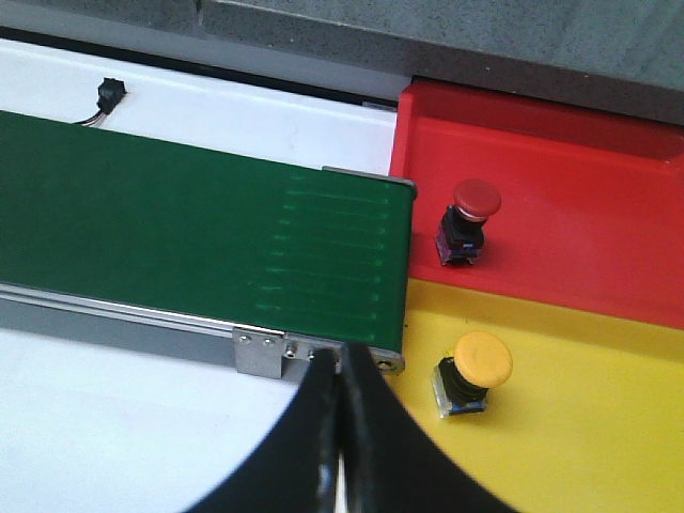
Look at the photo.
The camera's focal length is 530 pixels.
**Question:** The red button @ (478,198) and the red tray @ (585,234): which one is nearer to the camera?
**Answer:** The red button

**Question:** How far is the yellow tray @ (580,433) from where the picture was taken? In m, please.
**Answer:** ~0.388 meters

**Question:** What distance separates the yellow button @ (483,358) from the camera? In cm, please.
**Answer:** ~33.5 centimeters

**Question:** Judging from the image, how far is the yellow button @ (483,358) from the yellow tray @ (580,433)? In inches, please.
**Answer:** ~4.7 inches

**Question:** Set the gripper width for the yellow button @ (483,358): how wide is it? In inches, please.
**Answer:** ~1.4 inches

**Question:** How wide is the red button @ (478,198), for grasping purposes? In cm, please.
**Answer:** ~3.6 centimeters

